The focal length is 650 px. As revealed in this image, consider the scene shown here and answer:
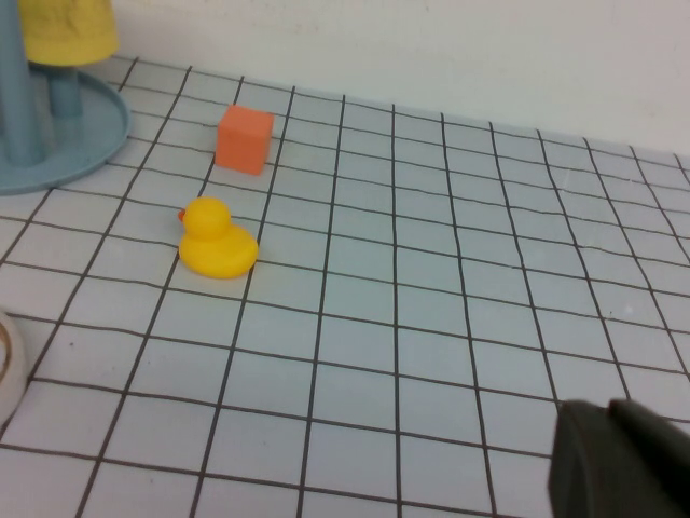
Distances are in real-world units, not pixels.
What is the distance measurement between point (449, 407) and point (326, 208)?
178 millimetres

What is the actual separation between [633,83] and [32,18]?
1.632 feet

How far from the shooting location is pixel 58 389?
321mm

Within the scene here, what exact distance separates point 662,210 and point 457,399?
1.030 ft

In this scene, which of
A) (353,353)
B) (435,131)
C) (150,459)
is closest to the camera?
(150,459)

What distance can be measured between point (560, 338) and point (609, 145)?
295 mm

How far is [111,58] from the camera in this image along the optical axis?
568 millimetres

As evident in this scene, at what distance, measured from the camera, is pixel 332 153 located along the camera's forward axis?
528mm

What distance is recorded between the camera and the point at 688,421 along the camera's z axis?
388 mm

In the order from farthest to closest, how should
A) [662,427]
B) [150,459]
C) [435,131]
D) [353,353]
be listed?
1. [435,131]
2. [353,353]
3. [150,459]
4. [662,427]

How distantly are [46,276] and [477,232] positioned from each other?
0.294 meters

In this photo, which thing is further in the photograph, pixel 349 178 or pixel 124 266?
pixel 349 178

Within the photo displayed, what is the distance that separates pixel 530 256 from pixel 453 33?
8.68 inches

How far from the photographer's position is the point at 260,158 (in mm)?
477

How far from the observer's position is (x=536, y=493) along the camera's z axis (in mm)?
331

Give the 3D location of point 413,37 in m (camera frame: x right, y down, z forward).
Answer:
(0.067, -0.202, 0.574)

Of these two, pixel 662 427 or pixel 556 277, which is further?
pixel 556 277

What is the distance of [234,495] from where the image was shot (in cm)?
29.8

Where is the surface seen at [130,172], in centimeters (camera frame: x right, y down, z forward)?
(-14.5, -6.7, 46.0)

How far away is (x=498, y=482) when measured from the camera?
0.331m

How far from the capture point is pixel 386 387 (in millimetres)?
361

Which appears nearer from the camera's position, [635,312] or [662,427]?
[662,427]

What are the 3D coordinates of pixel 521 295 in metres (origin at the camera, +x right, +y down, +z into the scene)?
(0.125, 0.019, 0.444)
